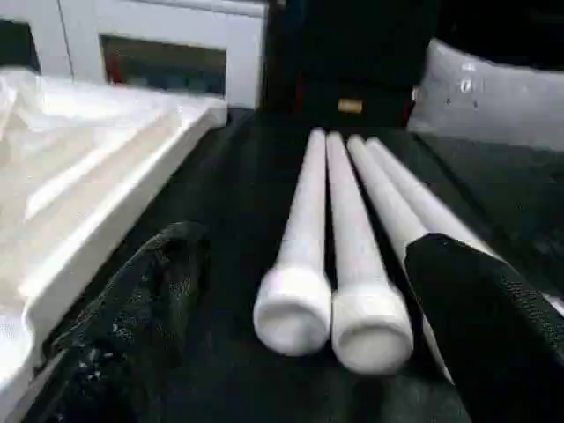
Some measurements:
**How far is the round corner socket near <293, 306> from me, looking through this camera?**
Roughly 0.226 m.

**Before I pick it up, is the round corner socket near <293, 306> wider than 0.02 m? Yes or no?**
Yes.

